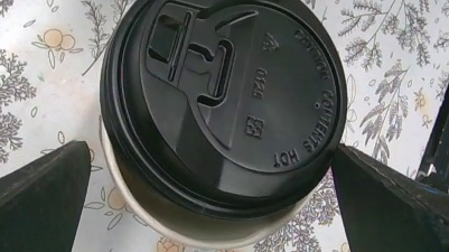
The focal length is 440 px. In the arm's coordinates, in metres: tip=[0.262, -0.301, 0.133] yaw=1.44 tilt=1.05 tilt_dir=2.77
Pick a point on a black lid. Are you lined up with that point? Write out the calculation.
Black lid: pixel (225, 81)
Where the gripper would land, going straight down: (211, 154)
Gap right in the image ≈ -0.003 m
Gap up in the image ≈ 0.022 m
Image right, in the arm's axes = (cos(yaw), sin(yaw)) = (cos(1.44), sin(1.44)) = (0.130, 0.991)
Image up, in the arm's axes = (-sin(yaw), cos(yaw)) = (-0.991, 0.130)
Move = gap right * image right + gap up * image up = -0.003 * (0.130, 0.991) + 0.022 * (-0.991, 0.130) = (-0.022, 0.000) m
New position = tip + move = (0.262, -0.301) + (-0.022, 0.000) = (0.240, -0.301) m
Distance to move = sqrt((-0.022)^2 + 0.000^2) = 0.022 m
Lined up (within 0.02 m)? 0.022 >= 0.02, so no
